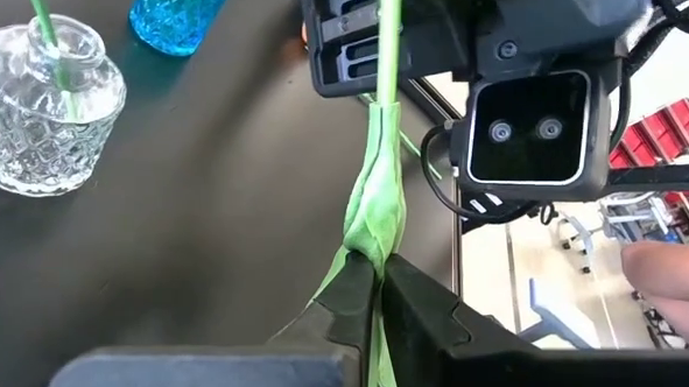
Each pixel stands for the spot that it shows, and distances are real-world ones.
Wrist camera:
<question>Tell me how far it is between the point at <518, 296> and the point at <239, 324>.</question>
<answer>Straight-line distance, the point at <518, 296> to the point at <239, 324>: 274.5 cm.</answer>
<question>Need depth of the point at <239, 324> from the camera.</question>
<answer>From the viewpoint of this photo, the point at <239, 324> is 28.3 cm away.</answer>
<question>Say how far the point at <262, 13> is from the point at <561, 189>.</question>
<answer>distance from the point at <262, 13> to the point at <561, 189> is roughly 47.6 cm</answer>
